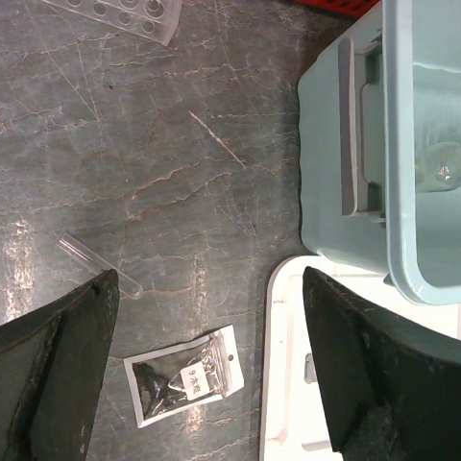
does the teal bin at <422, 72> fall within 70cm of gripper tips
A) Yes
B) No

A) Yes

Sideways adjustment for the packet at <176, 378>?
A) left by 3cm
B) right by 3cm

A) left by 3cm

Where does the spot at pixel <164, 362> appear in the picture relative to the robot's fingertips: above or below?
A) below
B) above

A) below

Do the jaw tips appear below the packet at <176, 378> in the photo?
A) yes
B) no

B) no

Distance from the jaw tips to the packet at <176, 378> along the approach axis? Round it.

3cm

